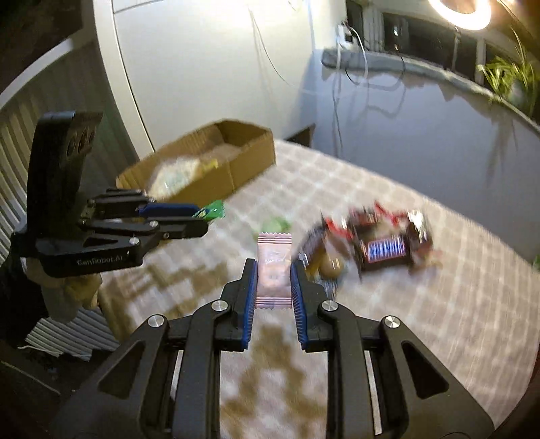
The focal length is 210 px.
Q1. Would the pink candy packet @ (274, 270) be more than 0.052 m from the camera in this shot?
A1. yes

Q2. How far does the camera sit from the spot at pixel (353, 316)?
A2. 0.071 m

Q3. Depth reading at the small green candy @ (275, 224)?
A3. 0.275 m

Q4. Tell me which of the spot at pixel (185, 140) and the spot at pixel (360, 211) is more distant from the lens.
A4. the spot at pixel (185, 140)

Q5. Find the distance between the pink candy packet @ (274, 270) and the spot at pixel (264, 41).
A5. 0.618 m

